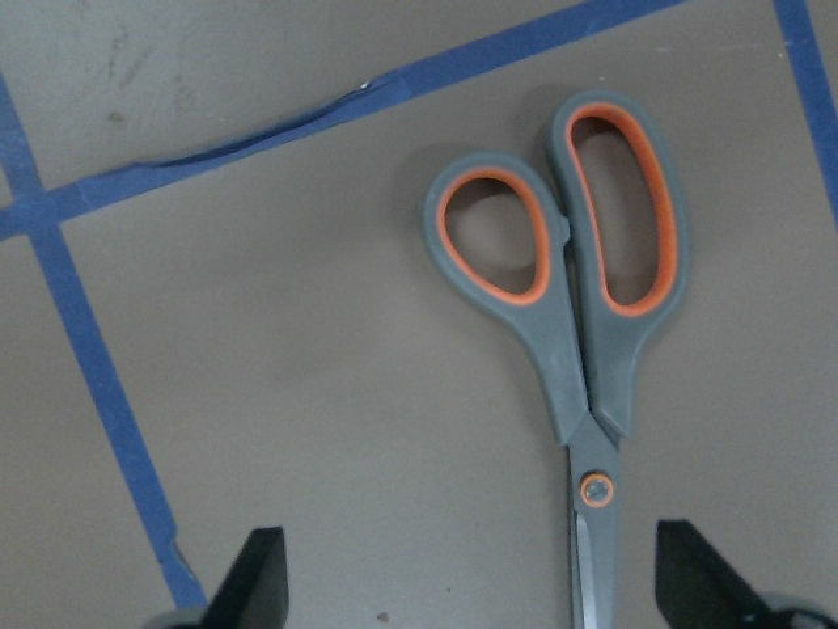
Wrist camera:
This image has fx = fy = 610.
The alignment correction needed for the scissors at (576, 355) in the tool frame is 3.5 centimeters right and 4.4 centimeters up.
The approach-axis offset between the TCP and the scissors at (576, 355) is 2.9 centimeters.
